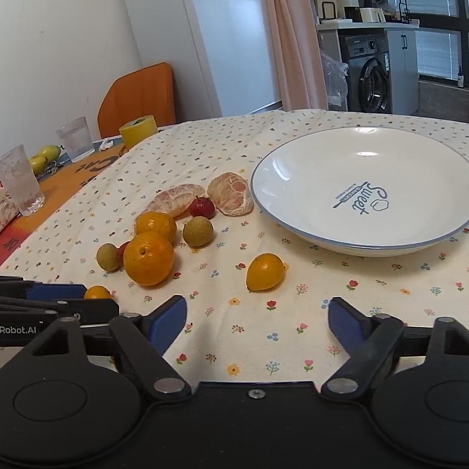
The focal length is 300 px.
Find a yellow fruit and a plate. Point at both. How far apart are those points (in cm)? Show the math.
Yellow fruit: pixel (264, 271), depth ≈ 20.0 cm
Plate: pixel (457, 174), depth ≈ 22.5 cm
Offset in the image plane ≈ 19.8 cm
Depth offset = 22.5 − 20.0 = 2.5 cm
Straight-line distance = √(offset in the image plane² + depth offset²) = √(19.8² + 2.5²) = 20.0 cm
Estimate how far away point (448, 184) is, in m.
0.23
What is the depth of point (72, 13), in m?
0.86
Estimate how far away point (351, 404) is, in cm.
5.1
